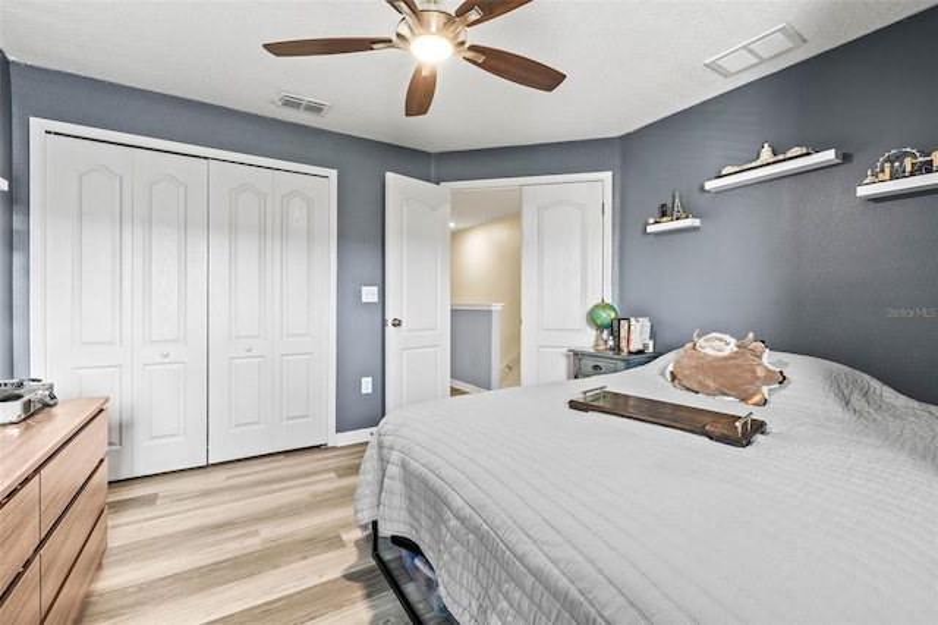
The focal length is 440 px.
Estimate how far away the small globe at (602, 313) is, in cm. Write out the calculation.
Edge pixels: (586, 315), (618, 315)
Actual size ≈ 23.4 cm
Size in pixels = 618 - 586 = 32 px
Distance = focal length * actual size / size in pixels = 440 * 23.4 / 32 = 321.8 cm
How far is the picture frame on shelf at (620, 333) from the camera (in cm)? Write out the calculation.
Edge pixels: (621, 317), (619, 353)
Actual size ≈ 26.1 cm
Size in pixels = sqrt((621 - 619)^2 + (353 - 317)^2) = 36 px
Distance = focal length * actual size / size in pixels = 440 * 26.1 / 36 = 319.0 cm
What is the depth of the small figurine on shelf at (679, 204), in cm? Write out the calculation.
Edge pixels: (674, 190), (688, 218)
Actual size ≈ 21.5 cm
Size in pixels = sqrt((688 - 674)^2 + (218 - 190)^2) = 31 px
Distance = focal length * actual size / size in pixels = 440 * 21.5 / 31 = 305.2 cm
